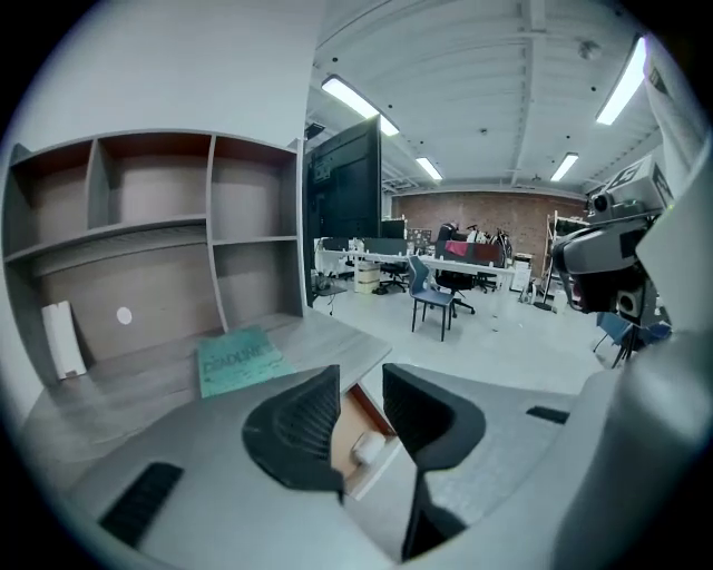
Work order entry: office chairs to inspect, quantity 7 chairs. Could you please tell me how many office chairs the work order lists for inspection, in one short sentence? The work order lists 7 chairs for inspection.
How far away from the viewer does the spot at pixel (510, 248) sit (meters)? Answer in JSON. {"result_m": 1.50}
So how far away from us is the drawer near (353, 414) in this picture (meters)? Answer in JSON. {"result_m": 0.38}
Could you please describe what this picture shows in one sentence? A gripper with dark ribbed fingers is held in front of a grey desk with shelves, with an open office of desks, chairs and a brick wall in the background.
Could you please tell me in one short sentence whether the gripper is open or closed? The gripper is open.
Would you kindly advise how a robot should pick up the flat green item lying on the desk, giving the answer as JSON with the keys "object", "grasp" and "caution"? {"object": "flat green item on the desk", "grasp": "slide it gently to the desk's edge, then pinch the overhanging part", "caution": "use light force to avoid creasing or bending it"}
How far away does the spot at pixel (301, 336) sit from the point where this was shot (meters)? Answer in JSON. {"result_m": 0.46}
